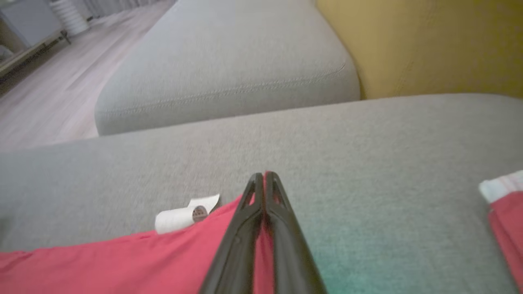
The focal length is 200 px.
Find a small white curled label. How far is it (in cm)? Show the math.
Position in the image: (184, 214)
Endpoints: (154, 227), (219, 200)
Size in the image = √((219 - 154)² + (227 - 200)²) = 70 px
True size ≈ 5.1 cm
Distance from the camera = focal length × true size / size in the image = 200 × 5.1 / 70 = 14.6 cm
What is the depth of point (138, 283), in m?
0.124
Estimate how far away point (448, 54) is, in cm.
26.6
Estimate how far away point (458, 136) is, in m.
0.180
